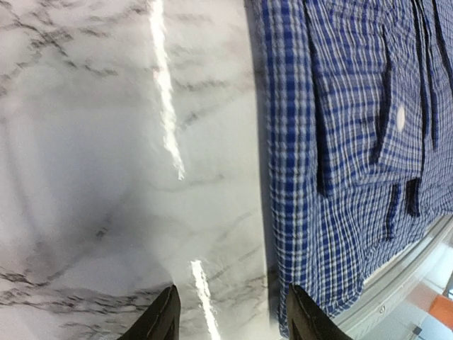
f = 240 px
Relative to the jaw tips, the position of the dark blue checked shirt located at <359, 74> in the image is higher.
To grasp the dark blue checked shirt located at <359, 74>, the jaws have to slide right.
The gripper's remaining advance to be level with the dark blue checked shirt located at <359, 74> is 3.9 centimeters.
